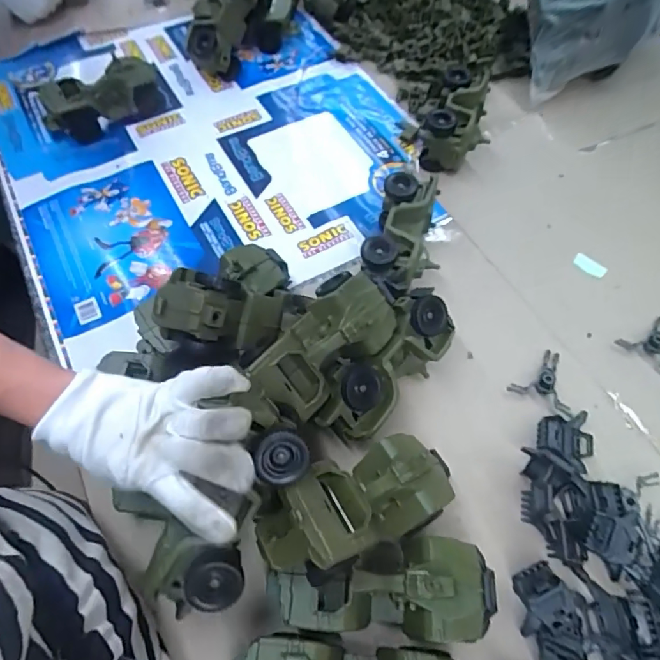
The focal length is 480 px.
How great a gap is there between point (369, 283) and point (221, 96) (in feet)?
1.773

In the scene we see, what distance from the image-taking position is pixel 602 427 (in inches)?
21.27

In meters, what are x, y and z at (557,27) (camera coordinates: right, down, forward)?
(0.355, -0.473, 0.747)

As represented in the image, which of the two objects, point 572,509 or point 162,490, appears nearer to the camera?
point 162,490

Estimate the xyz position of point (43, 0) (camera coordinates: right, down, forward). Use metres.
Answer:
(-0.532, -0.610, 0.888)

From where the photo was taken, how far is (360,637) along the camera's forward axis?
439mm

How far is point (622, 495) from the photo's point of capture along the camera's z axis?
488mm

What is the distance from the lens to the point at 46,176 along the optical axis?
74.6cm

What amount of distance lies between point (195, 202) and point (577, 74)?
652 mm

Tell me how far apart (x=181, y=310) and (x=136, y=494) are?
176mm

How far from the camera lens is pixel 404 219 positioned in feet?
2.014

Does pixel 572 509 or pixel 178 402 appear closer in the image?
pixel 178 402

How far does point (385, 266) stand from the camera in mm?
568

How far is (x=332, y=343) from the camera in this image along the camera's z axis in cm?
47.9

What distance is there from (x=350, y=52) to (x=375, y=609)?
0.880m

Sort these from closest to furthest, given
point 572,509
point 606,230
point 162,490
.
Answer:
point 162,490 < point 572,509 < point 606,230

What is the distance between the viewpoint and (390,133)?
30.59 inches

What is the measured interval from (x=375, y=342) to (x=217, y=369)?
0.635 ft

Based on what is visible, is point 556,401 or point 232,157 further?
point 232,157

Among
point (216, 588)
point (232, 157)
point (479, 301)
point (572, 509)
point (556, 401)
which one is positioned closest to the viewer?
point (216, 588)

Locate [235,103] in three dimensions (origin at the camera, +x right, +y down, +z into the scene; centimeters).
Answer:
(-16.4, -39.2, 82.7)

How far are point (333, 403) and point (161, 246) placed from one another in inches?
14.15

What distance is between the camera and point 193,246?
2.187 feet
